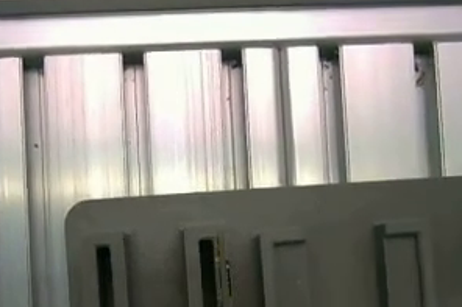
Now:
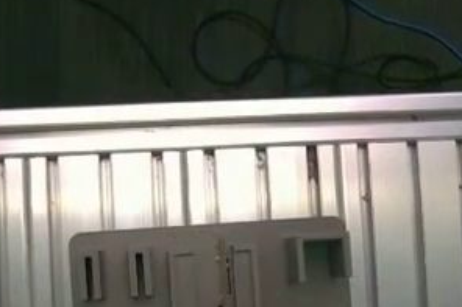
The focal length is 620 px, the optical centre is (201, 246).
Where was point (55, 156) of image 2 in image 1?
[39, 56]
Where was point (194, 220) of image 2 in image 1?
[301, 177]
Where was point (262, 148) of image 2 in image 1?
[423, 47]
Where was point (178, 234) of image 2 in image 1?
[275, 203]
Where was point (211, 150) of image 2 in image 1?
[329, 49]
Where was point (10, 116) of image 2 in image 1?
out of view
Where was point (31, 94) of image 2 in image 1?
hidden
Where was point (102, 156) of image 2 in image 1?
[127, 57]
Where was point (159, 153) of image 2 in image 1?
[235, 53]
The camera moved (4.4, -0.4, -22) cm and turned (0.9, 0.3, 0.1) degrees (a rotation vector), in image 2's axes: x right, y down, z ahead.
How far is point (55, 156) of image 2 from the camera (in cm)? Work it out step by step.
Match in image 1: (39, 56)
Lens distortion: small
Corrected for the turn = (39, 56) rotated by (-0.9, -0.3, -0.1) degrees = (36, 67)
Disparity in y = 67 - 156 = -89 px
Pixels from centre = 67 - 246 = -179 px
Depth = (focal length * move down - pixels from centre * move ahead) / disparity = (620 * (-0.4) - (-179) * (-22)) / (-89) = (-248 - 3938) / (-89) = -4186 / (-89) = 47.0 cm
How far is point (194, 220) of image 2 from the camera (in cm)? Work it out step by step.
Match in image 1: (301, 177)
Lens distortion: small
Corrected for the turn = (301, 177) rotated by (-0.9, -0.3, -0.1) degrees = (297, 187)
Disparity in x = 297 - 194 = 103 px
Pixels from centre = 297 - 201 = 96 px
Depth = (focal length * move right - pixels from centre * move ahead) / disparity = (620 * 4.4 - 96 * (-22)) / 103 = (2728 - (-2112)) / 103 = 4840 / 103 = 47.0 cm
